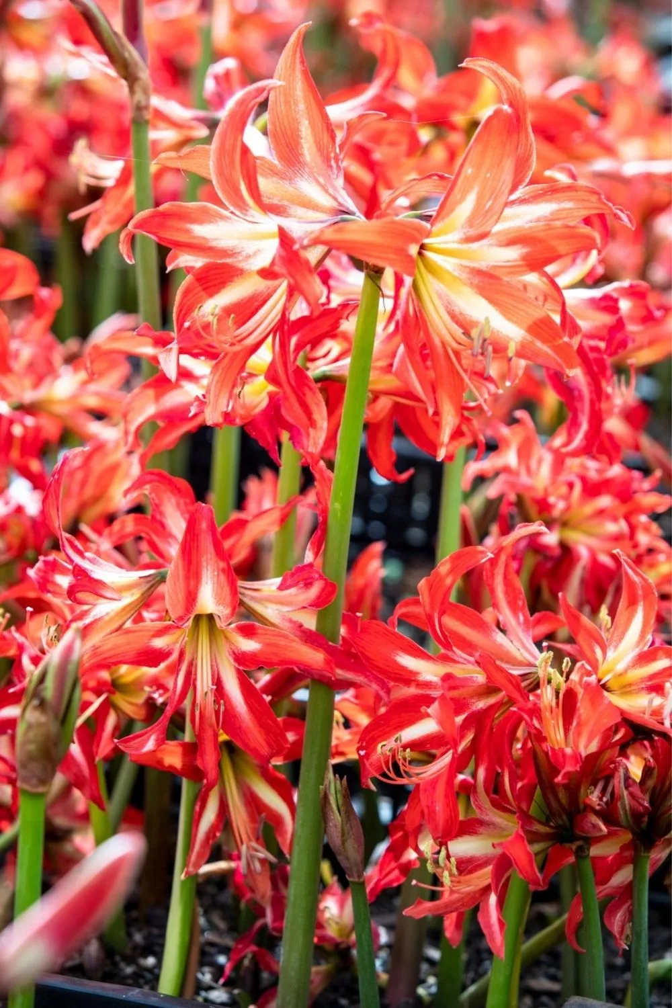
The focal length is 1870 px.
camera-nearest of the dried bud sheath at (48,715) and the thick green stem at (181,889)	The dried bud sheath.
the red amaryllis bloom at (488,252) distance from viewpoint	30.9 in.
the spot at pixel (380,757) z-depth	32.6 in.
distance from camera to the spot at pixel (401,252)	29.3 in.
the spot at pixel (548,760) camera distance	31.3 in.
depth at the spot at pixel (600,821)	31.3 in.
